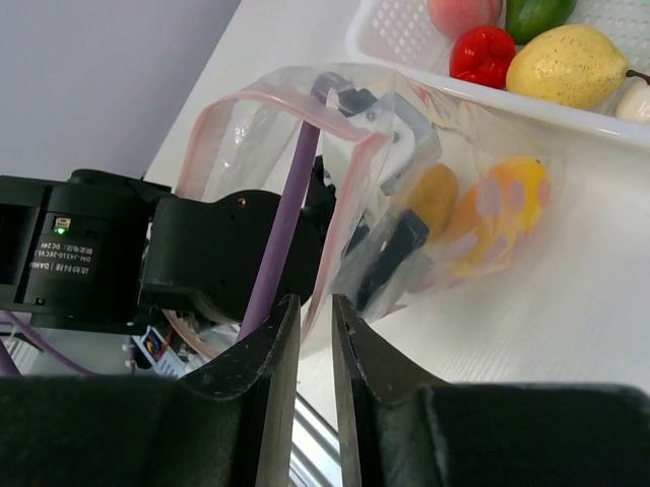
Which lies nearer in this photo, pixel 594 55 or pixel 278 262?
pixel 278 262

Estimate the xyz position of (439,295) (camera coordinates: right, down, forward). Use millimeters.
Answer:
(114, 49, 395)

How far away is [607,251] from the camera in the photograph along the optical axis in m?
0.330

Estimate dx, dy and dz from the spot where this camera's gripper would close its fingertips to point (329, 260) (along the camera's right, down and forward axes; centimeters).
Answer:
(0.6, -1.5, 1.0)

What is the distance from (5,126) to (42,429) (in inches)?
30.73

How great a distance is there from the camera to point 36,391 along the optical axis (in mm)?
33

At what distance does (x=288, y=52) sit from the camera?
0.600 meters

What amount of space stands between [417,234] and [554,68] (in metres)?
0.199

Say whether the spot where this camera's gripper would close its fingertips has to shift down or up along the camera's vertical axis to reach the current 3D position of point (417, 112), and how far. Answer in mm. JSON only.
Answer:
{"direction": "up", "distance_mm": 90}

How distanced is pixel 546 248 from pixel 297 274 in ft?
0.927

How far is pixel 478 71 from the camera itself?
36.9 cm

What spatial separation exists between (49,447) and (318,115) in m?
0.136

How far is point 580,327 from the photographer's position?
327mm

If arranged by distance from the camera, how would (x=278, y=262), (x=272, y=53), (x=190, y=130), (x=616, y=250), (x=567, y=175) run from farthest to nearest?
(x=190, y=130) → (x=272, y=53) → (x=567, y=175) → (x=616, y=250) → (x=278, y=262)

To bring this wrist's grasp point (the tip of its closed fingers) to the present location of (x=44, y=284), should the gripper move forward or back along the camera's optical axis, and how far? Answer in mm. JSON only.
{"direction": "forward", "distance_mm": 33}

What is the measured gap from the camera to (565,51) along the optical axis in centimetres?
31.1

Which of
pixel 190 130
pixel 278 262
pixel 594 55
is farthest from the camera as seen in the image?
pixel 190 130

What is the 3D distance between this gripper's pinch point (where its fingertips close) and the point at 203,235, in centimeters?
5.1

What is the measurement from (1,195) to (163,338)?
44.1 centimetres

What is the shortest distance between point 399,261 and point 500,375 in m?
0.182

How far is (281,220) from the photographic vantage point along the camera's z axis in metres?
0.153

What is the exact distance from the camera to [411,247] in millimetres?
243

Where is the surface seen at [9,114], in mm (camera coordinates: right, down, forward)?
(-490, -207, 612)

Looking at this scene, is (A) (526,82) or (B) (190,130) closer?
(A) (526,82)

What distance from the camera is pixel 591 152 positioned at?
354 millimetres

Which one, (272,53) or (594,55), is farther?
(272,53)

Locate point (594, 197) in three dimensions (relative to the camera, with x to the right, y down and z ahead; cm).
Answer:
(23.6, -4.3, 34.4)
